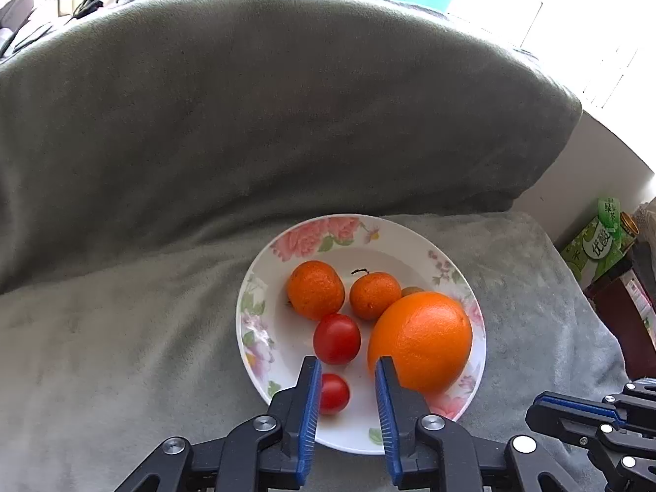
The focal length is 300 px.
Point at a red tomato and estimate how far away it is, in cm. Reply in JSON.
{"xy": [336, 337], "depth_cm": 18.7}
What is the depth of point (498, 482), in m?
0.062
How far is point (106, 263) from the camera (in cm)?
20.7
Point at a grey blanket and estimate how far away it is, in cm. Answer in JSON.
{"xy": [216, 119], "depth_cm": 17.0}
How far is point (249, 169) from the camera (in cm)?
21.8
